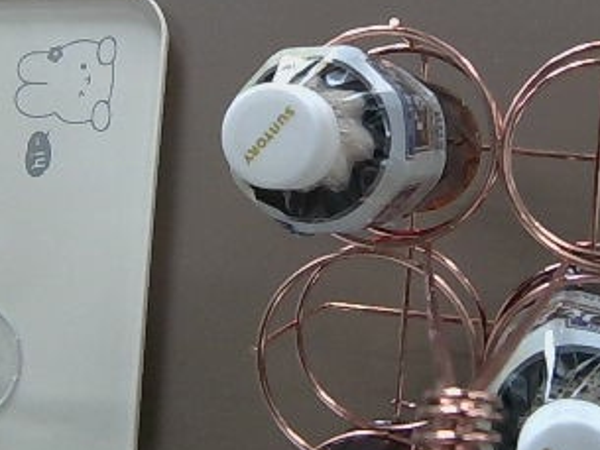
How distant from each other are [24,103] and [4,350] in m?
0.15

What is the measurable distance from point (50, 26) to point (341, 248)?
233 millimetres

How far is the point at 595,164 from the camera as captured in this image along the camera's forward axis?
1.659ft

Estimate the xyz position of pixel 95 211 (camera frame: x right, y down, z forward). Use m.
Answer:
(-0.121, -0.009, 0.556)

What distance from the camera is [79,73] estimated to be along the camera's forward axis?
0.57m

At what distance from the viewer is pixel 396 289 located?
1.701 ft

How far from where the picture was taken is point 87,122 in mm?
563

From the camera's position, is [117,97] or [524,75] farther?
[117,97]

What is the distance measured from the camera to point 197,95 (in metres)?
0.55

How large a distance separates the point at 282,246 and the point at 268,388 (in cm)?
7.9

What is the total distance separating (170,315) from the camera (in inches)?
21.31

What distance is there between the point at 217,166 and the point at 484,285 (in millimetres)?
171

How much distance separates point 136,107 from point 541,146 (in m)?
0.24

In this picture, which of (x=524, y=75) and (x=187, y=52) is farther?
(x=187, y=52)

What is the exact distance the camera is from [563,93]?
513mm

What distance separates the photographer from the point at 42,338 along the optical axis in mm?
553

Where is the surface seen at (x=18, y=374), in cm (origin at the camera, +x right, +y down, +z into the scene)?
(-16.2, 8.5, 55.2)

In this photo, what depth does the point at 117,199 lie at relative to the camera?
0.55 metres

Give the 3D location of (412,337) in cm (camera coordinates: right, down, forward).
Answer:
(6.2, 6.2, 51.4)

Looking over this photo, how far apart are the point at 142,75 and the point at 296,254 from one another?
0.15m

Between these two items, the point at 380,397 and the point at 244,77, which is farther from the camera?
the point at 244,77
